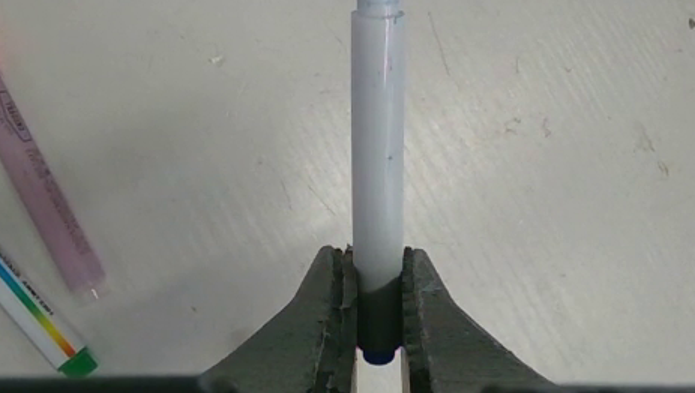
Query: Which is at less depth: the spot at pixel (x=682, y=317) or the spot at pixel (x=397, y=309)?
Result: The spot at pixel (x=397, y=309).
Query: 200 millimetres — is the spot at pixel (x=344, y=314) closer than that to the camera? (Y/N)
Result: Y.
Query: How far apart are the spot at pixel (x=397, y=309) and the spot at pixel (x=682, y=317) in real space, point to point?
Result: 179 millimetres.
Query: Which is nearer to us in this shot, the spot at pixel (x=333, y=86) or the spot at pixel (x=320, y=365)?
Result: The spot at pixel (x=320, y=365).
